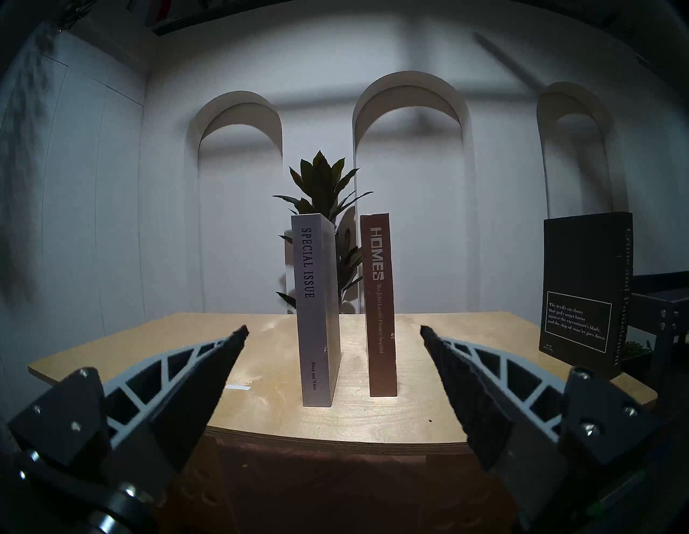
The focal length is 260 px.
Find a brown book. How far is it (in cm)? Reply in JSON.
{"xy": [379, 301], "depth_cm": 37.3}
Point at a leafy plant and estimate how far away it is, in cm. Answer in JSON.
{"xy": [321, 180], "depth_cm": 144.0}
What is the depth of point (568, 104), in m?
1.657
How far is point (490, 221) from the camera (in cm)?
162.4
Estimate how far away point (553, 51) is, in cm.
147.3
